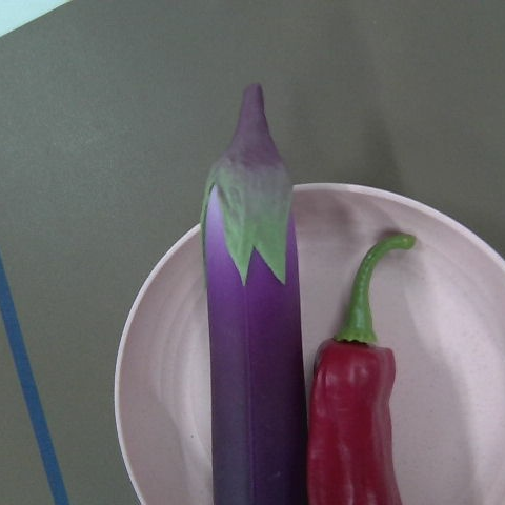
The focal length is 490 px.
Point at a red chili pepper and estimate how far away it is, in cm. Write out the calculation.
Pixel: (352, 431)
Edge pixels: (314, 366), (394, 371)
Apparent size = √((394 - 314)² + (371 - 366)²) = 80 px
Real size ≈ 3.5 cm
Distance from the camera = focal length · real size / apparent size = 490 · 3.5 / 80 = 21.4 cm
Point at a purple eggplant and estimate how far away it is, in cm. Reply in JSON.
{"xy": [246, 368], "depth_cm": 19.2}
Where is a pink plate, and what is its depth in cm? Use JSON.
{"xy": [469, 368], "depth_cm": 22.5}
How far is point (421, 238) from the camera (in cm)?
22.4
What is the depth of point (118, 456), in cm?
27.5
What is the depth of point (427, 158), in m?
0.235
